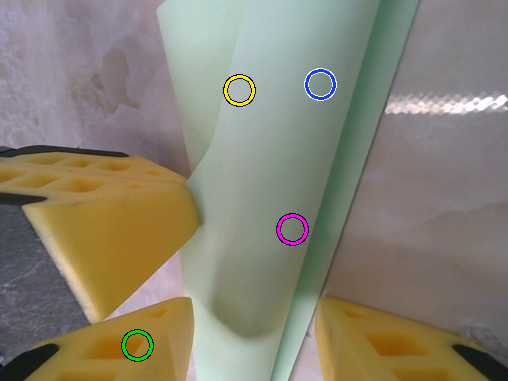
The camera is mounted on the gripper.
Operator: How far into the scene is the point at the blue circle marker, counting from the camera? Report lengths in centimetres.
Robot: 6.7
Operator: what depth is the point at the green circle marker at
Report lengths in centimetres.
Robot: 7.0
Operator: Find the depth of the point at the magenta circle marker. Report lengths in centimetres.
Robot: 8.3
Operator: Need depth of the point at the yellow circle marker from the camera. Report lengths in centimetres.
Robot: 7.8
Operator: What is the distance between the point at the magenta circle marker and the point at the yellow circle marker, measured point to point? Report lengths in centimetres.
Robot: 3.9
